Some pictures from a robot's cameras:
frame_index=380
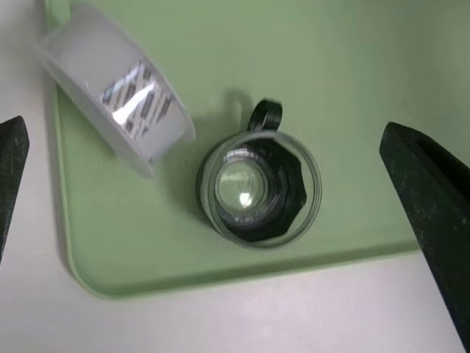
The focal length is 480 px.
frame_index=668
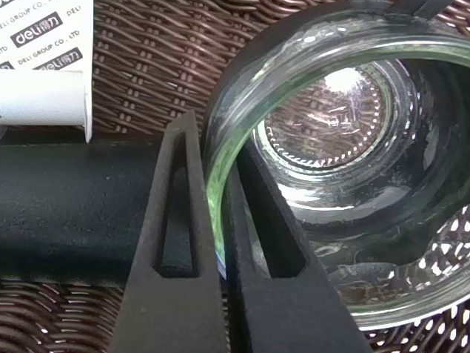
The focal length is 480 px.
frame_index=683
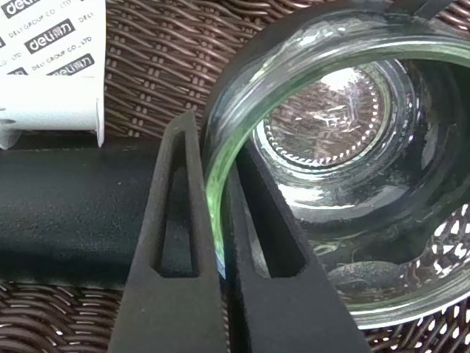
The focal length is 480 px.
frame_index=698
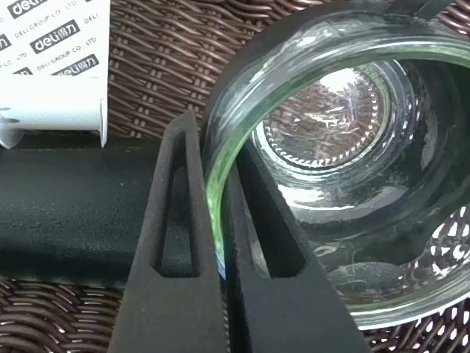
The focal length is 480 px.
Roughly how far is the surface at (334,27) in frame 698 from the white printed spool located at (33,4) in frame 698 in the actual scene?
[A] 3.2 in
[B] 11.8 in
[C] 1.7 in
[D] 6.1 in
A
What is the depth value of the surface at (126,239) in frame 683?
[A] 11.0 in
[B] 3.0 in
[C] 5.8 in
C
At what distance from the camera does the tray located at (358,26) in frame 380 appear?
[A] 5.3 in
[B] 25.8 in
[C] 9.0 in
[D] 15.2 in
D
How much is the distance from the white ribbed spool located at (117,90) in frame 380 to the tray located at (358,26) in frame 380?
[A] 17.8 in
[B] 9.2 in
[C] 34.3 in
B
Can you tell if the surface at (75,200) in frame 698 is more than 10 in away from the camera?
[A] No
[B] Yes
A
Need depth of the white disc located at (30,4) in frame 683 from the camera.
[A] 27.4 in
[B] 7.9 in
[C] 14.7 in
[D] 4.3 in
D
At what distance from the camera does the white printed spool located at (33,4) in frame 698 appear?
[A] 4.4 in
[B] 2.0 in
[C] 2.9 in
A
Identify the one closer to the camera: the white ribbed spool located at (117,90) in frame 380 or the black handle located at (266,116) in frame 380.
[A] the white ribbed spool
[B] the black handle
A
